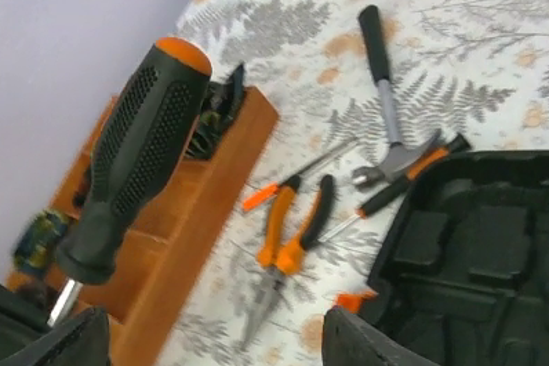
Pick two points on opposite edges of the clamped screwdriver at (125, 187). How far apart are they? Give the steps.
Actual size ≈ 2.3 cm
Edge pixels: (92, 170), (151, 200)
Size in pixels = √((151 − 92)² + (200 − 170)²) = 66 px
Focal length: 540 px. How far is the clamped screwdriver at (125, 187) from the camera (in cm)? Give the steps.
Distance = focal length × actual size ÷ size in pixels = 540 × 2.3 ÷ 66 = 18.8 cm
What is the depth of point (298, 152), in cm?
50.8
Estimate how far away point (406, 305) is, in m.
0.35
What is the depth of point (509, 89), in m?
0.40
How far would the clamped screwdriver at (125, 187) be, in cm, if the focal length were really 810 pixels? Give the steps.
Distance = focal length × actual size ÷ size in pixels = 810 × 2.3 ÷ 66 = 28.2 cm
